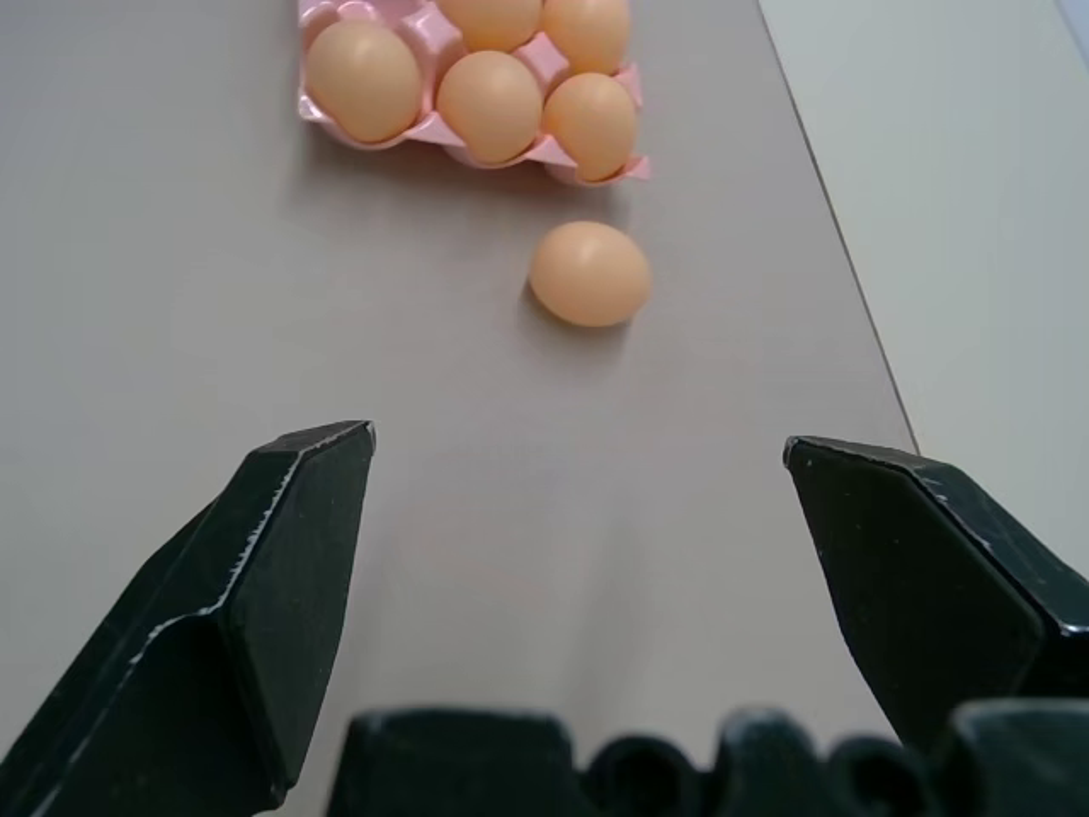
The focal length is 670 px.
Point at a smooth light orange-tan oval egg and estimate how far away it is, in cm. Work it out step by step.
Position in the image: (489, 101)
Edges: (460, 62), (528, 147)
Size in the image = √((528 − 460)² + (147 − 62)²) = 109 px
Actual size ≈ 3.9 cm
Distance from the camera = focal length × actual size ÷ size in the image = 670 × 3.9 ÷ 109 = 24.0 cm
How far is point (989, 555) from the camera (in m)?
0.062
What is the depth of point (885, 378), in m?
0.331
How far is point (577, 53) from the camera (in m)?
0.270
